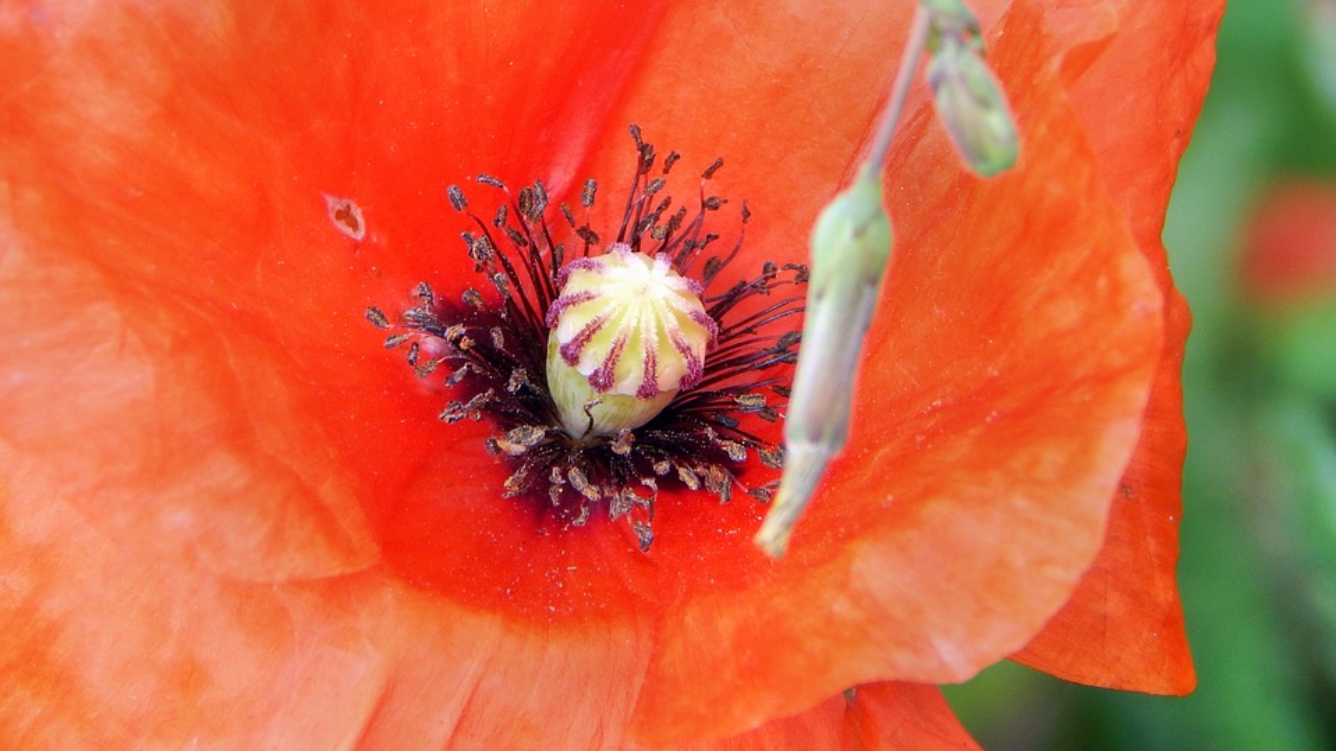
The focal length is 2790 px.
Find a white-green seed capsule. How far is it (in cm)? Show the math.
Pixel: (829, 344)
Endpoints: (779, 555), (871, 173)
Size in the image = sqrt((871 - 779)**2 + (555 - 173)**2) = 393 px
Real size ~ 1.4 cm
Distance = focal length * real size / size in the image = 2790 * 1.4 / 393 = 9.9 cm
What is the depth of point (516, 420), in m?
0.14
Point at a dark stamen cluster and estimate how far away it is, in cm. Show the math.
Pixel: (517, 349)
Endpoints: (371, 310), (785, 396)
Size in the image = sqrt((785 - 371)**2 + (396 - 310)**2) = 423 px
Real size ~ 2.1 cm
Distance = focal length * real size / size in the image = 2790 * 2.1 / 423 = 13.9 cm
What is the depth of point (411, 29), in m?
0.13
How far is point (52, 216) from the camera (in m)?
0.11
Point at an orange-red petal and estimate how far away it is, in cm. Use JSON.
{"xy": [297, 77], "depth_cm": 12.2}
